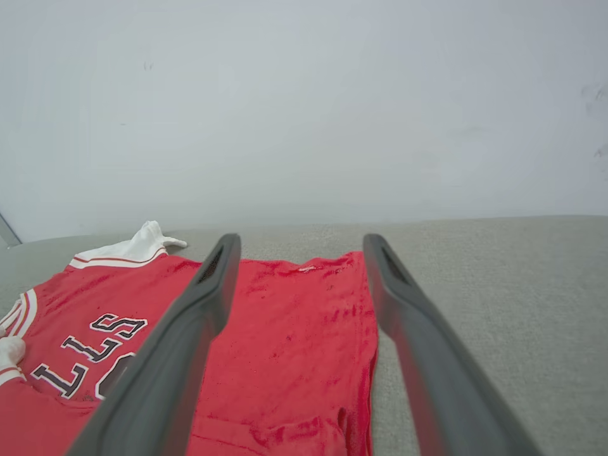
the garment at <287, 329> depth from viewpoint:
0.274 m
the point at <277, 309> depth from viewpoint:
0.297 m
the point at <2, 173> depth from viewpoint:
0.764 m
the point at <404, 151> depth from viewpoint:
0.543 m
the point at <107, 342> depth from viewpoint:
0.293 m
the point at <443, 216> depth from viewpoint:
0.593 m
